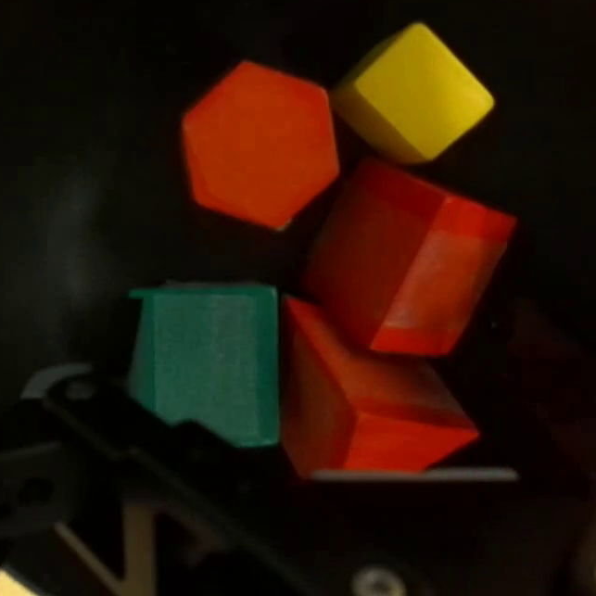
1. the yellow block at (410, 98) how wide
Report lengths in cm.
2.9 cm
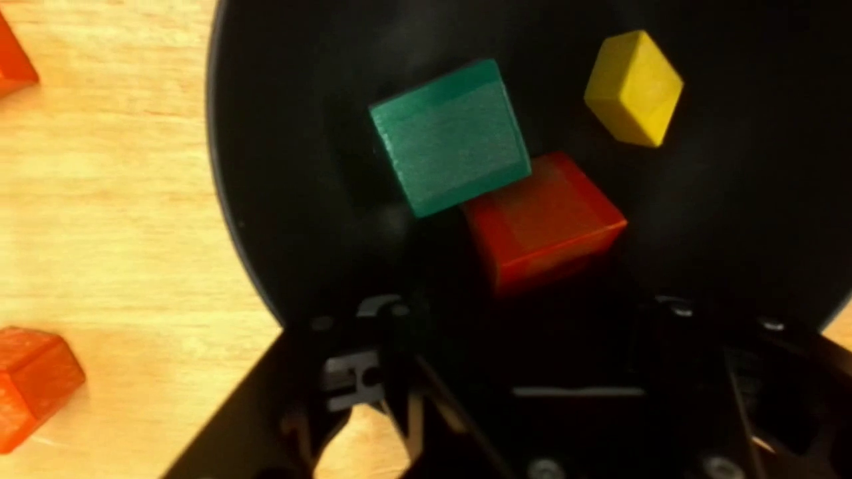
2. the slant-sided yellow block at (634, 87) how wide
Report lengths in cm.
2.9 cm
